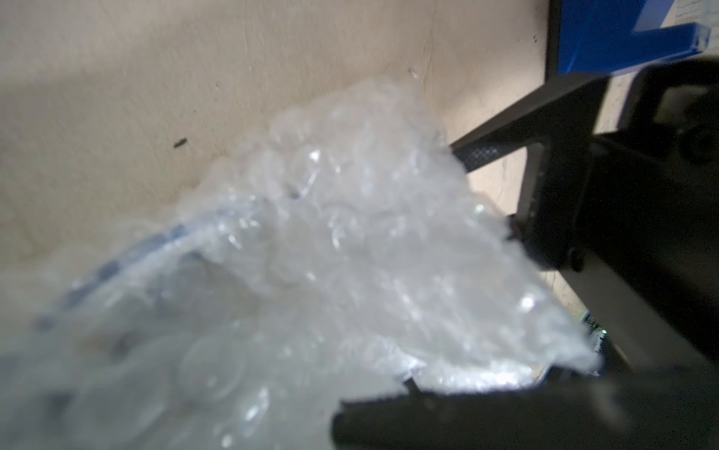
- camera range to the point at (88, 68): 2.7 inches
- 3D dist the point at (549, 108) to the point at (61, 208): 5.7 inches
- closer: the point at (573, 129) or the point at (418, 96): the point at (573, 129)
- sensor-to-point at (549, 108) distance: 2.9 inches
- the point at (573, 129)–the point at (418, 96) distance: 2.5 inches
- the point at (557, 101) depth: 2.9 inches
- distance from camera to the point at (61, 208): 2.8 inches
